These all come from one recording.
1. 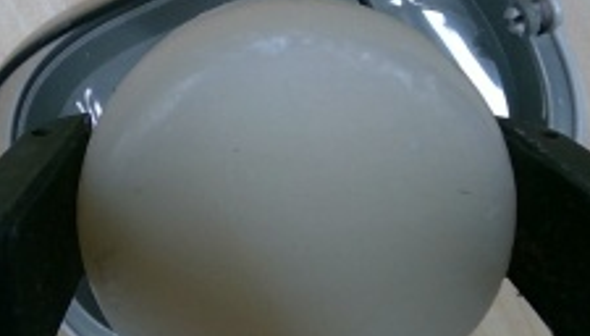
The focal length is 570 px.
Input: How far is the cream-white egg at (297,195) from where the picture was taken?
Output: Roughly 78 millimeters
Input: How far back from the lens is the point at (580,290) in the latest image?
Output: Roughly 80 millimeters
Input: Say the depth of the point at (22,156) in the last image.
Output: Roughly 79 millimeters
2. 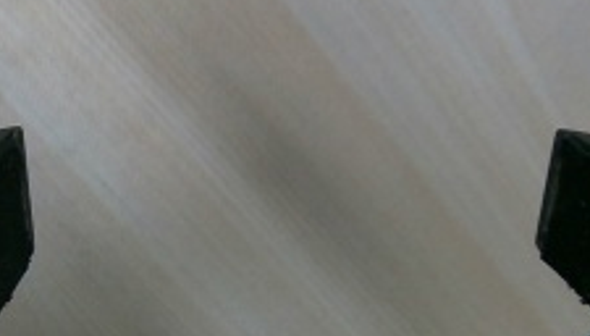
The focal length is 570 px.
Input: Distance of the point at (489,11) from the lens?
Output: Roughly 178 millimeters
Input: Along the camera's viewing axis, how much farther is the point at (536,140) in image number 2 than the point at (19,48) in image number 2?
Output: Roughly 34 millimeters
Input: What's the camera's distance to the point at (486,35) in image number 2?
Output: Roughly 180 millimeters
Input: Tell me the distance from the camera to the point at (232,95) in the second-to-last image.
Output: Roughly 74 millimeters
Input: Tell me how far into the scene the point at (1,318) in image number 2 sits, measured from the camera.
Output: Roughly 182 millimeters
